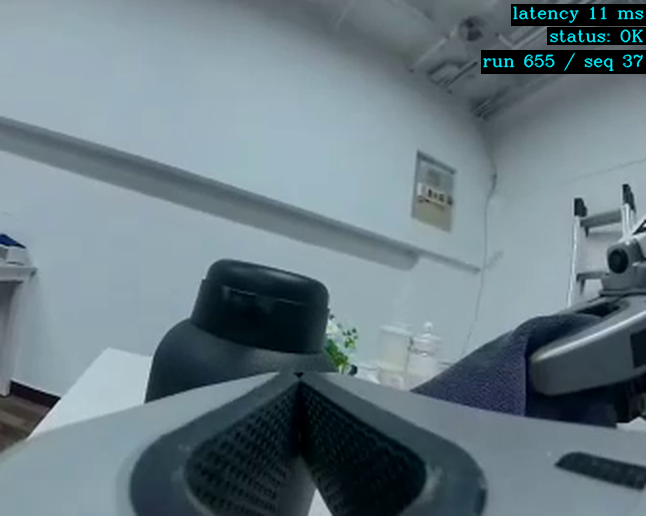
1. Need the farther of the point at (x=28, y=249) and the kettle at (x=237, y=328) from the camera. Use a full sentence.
For the point at (x=28, y=249) versus the kettle at (x=237, y=328), the deeper object is the point at (x=28, y=249).
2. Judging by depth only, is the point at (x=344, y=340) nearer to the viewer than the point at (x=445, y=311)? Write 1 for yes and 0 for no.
1
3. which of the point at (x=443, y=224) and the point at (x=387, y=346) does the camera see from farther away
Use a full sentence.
Looking at the point at (x=443, y=224) and the point at (x=387, y=346), the one further back is the point at (x=443, y=224).
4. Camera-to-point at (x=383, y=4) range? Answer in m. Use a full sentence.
Along the camera's viewing axis, the point at (x=383, y=4) is 1.71 meters out.
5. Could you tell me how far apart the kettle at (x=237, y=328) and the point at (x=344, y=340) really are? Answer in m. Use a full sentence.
Measured point to point, the kettle at (x=237, y=328) and the point at (x=344, y=340) are 0.46 meters apart.
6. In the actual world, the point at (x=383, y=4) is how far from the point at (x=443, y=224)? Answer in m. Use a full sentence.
The 3D distance between the point at (x=383, y=4) and the point at (x=443, y=224) comes to 1.76 meters.
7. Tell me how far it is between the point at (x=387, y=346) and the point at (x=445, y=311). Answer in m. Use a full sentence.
The straight-line distance between the point at (x=387, y=346) and the point at (x=445, y=311) is 1.78 meters.
